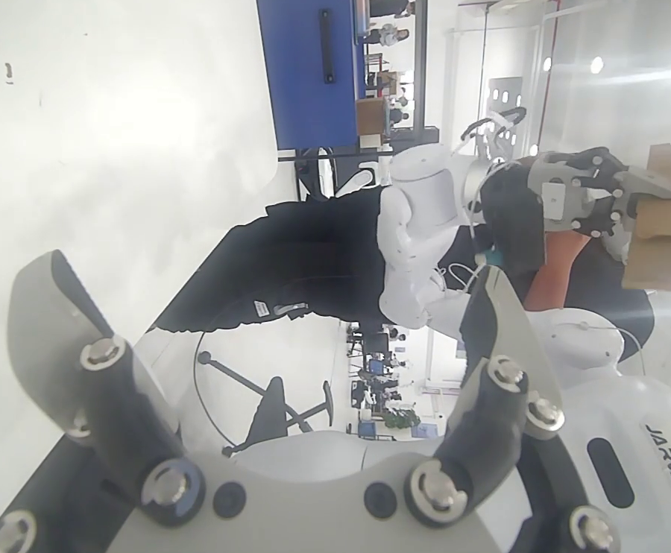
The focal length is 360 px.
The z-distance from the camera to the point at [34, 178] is 19.3 cm.
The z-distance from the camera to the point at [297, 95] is 74.1 cm.
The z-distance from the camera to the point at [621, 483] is 35.2 cm.
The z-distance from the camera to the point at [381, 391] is 620.2 cm.
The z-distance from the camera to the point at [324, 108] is 75.4 cm.
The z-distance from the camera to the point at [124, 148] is 26.9 cm.
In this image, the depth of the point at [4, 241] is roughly 17.8 cm.
